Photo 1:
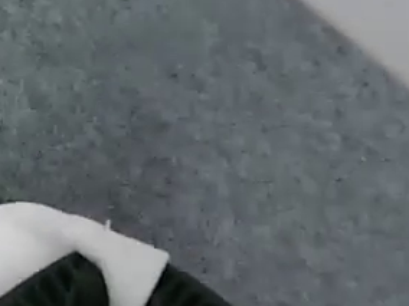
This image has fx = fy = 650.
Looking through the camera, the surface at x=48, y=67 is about thirty-three centimetres away.
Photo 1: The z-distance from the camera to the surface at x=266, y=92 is forty-three centimetres.
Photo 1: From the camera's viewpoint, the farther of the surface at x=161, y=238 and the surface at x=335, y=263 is the surface at x=335, y=263.
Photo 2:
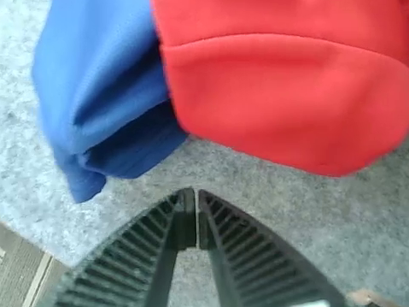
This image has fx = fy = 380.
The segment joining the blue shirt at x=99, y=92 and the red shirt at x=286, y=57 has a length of seven centimetres.
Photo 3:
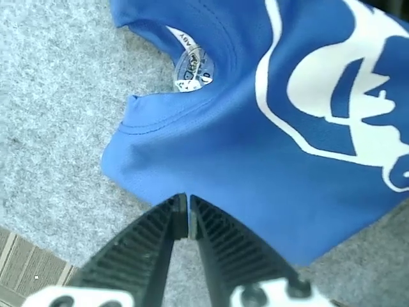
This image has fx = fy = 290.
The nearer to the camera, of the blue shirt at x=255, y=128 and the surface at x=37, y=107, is the blue shirt at x=255, y=128.
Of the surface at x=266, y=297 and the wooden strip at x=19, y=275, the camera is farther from the wooden strip at x=19, y=275.
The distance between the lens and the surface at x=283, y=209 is seventeen centimetres.
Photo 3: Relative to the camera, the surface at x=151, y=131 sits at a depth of sixteen centimetres.
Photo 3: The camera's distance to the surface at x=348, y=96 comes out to fourteen centimetres.
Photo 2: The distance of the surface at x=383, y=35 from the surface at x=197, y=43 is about eight centimetres.
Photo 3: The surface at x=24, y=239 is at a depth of twenty-four centimetres.
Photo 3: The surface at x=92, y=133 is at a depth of twenty-two centimetres.
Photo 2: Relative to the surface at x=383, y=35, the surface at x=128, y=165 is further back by four centimetres.
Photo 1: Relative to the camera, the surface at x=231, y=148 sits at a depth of forty centimetres.
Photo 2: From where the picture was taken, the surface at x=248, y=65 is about fourteen centimetres away.
